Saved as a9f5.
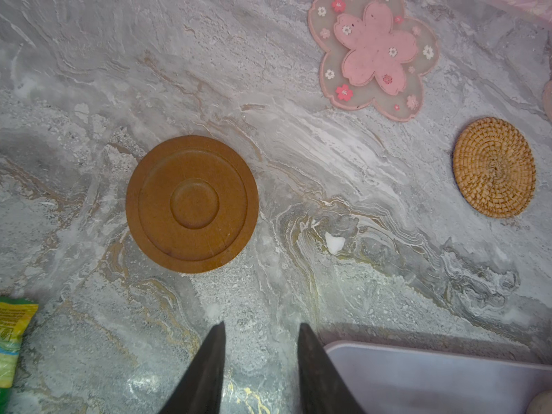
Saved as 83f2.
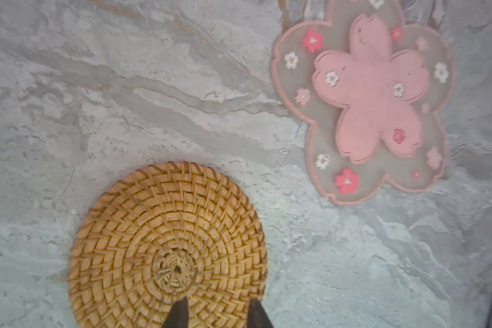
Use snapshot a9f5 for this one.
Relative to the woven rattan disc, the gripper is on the left.
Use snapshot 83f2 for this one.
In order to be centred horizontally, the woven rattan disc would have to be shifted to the right.
